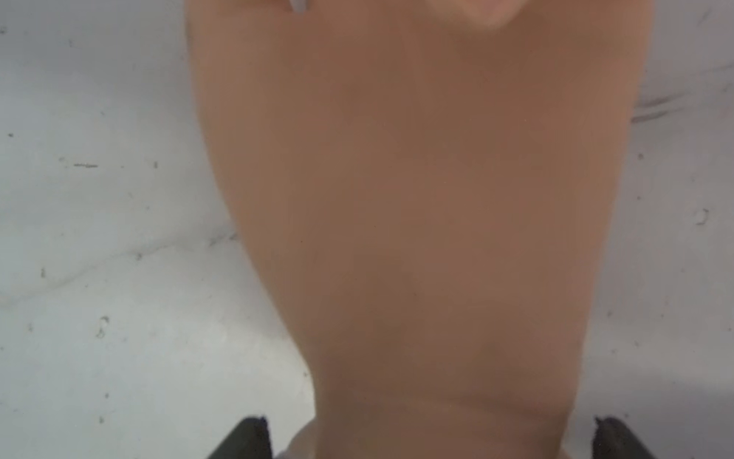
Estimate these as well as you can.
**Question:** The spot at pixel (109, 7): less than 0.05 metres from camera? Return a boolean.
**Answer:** False

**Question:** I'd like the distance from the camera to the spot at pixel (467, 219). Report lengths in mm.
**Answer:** ~88 millimetres.

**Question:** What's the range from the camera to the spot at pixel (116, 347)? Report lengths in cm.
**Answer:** ~14.6 centimetres.

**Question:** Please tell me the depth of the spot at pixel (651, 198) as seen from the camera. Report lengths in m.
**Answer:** ~0.118 metres.

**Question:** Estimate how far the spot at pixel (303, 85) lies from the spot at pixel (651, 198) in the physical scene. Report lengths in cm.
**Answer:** ~9.0 centimetres.

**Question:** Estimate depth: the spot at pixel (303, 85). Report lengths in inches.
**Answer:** ~3.6 inches.

